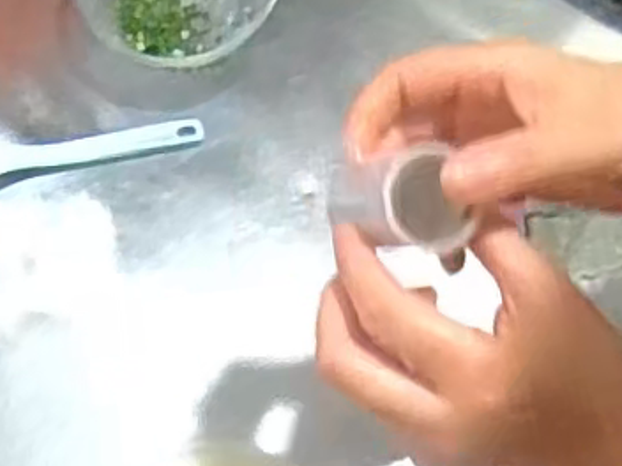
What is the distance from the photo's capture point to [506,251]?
0.366 m

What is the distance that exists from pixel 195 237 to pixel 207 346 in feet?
0.243

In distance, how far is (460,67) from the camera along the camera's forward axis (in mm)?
384

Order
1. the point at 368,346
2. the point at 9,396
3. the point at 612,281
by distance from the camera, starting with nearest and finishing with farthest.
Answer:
the point at 368,346 < the point at 9,396 < the point at 612,281

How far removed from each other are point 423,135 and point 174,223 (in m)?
0.292

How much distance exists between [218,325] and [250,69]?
19.6cm

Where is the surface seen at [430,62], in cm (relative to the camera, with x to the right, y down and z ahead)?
(4.5, -6.5, 38.5)

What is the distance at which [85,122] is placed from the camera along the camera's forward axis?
2.276 feet

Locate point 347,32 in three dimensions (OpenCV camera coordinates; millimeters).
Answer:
(27, -151, 755)

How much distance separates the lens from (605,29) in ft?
2.585

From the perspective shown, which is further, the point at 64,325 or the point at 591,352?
the point at 64,325

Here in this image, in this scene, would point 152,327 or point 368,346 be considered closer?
point 368,346

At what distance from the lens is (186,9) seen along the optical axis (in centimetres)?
72.3

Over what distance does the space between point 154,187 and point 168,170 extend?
1.6 cm

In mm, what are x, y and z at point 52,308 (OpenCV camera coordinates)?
(-163, 47, 631)

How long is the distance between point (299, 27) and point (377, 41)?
5.9 cm

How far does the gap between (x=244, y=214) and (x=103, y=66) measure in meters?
0.155

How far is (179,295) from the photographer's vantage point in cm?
64.5

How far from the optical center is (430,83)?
38.8 centimetres

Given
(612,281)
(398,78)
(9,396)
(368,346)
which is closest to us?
(368,346)

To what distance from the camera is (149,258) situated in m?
0.654

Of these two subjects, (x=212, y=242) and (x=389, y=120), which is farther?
(x=212, y=242)

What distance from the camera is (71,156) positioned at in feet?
2.194
